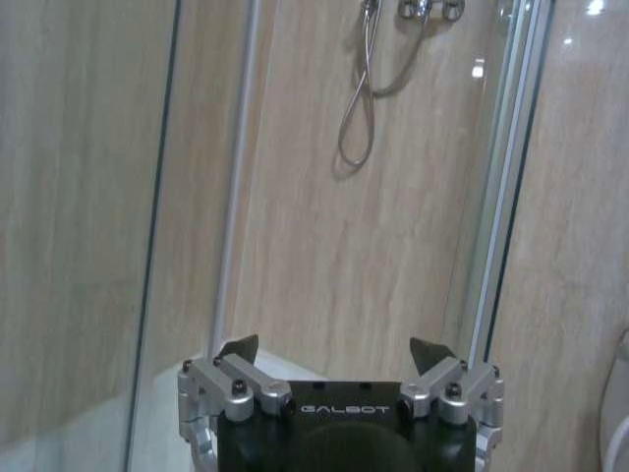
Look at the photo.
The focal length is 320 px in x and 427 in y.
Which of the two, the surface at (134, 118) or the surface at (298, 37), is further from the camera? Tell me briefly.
Farther: the surface at (298, 37)

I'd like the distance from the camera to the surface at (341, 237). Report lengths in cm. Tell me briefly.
Somewhere near 115.8 cm.

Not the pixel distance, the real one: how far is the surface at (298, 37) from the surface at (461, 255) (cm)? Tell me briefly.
approx 83.8 cm

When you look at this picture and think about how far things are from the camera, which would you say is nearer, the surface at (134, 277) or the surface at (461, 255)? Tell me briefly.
That's the surface at (134, 277).

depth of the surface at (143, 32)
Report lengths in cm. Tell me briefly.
I'd estimate 74.6 cm.

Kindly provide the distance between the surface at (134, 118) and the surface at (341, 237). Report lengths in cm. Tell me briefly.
About 68.8 cm apart.

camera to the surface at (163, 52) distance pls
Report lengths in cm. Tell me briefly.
That's 80.2 cm.

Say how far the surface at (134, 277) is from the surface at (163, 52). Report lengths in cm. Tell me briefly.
It comes to 43.4 cm.

